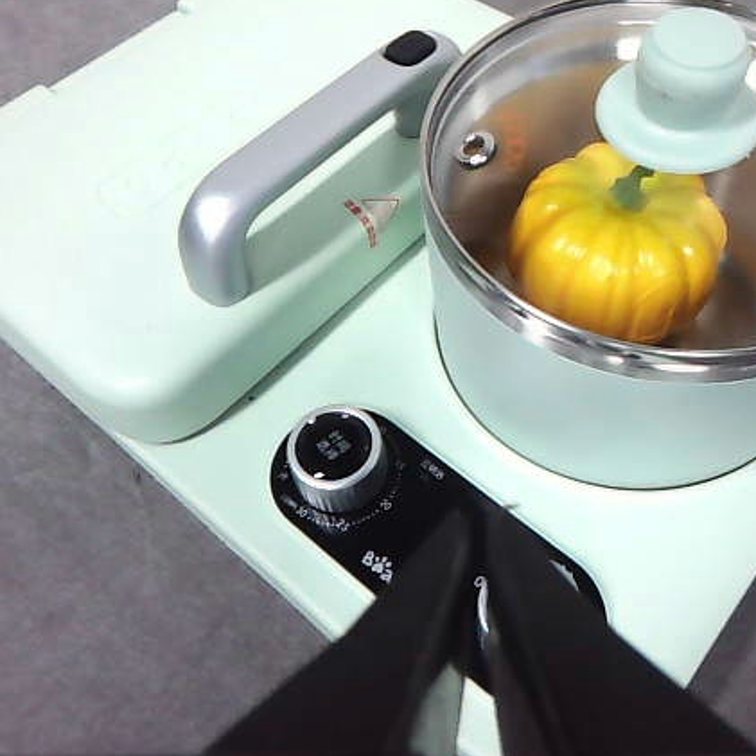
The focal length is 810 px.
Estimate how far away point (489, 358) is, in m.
0.263
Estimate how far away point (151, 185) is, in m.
0.327
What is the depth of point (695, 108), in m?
0.227
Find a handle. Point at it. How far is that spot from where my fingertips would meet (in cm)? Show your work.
Where the fingertips would meet: at (480, 540), depth ≈ 12.3 cm
Handle: at (397, 78), depth ≈ 30.9 cm
Ahead = object depth - fingertip depth = 30.9 - 12.3 = 18.6 cm
Right of the fingertips ≈ -3.0 cm
Down from the fingertips ≈ -13.2 cm
Straight-line distance = √(ahead² + right² + down²) = √(18.6² + (-3.0)² + (-13.2)²) = 23.0 cm
